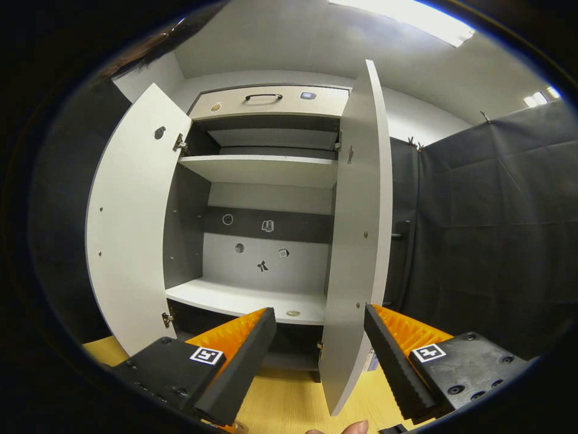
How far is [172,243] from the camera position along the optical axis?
0.510 meters

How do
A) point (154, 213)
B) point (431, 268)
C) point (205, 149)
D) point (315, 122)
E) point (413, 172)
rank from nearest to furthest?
point (154, 213) < point (315, 122) < point (205, 149) < point (431, 268) < point (413, 172)

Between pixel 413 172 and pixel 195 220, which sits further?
pixel 413 172

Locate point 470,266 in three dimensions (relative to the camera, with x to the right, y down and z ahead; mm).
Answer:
(865, 274, 594)

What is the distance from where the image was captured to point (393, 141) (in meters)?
1.142

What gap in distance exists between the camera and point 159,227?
43.1 cm

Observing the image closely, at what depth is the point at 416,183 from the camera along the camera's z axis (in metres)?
1.085

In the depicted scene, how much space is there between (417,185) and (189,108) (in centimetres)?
135.0

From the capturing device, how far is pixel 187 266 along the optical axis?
602 millimetres

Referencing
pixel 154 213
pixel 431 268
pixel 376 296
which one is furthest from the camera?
pixel 431 268

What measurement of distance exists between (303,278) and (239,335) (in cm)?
64.4

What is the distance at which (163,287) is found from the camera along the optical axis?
43.1 centimetres

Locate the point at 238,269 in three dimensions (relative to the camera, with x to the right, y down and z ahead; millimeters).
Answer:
(-203, 231, 718)

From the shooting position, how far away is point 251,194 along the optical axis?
2.464 ft

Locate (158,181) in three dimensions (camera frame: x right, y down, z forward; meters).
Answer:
(-0.337, -0.101, 0.403)

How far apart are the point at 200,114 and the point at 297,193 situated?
489mm

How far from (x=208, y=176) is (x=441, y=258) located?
1.215 metres

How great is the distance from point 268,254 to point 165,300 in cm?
42.7

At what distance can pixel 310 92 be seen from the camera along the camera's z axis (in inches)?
18.50

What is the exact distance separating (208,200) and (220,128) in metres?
0.338

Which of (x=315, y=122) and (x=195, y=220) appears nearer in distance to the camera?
(x=315, y=122)

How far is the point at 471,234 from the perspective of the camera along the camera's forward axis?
2.059 feet

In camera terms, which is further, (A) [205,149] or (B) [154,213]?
(A) [205,149]
